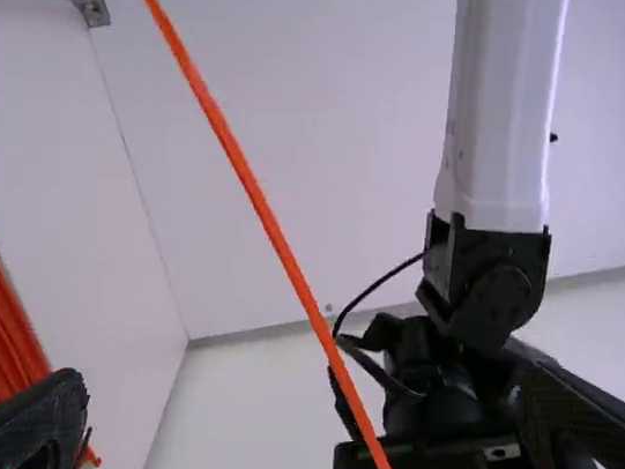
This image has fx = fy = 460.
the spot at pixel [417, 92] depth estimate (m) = 0.783
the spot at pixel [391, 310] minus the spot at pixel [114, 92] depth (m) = 0.200
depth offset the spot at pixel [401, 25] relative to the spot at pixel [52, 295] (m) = 0.229
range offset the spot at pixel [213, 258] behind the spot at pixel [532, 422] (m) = 0.781
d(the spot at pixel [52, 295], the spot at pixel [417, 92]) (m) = 0.635
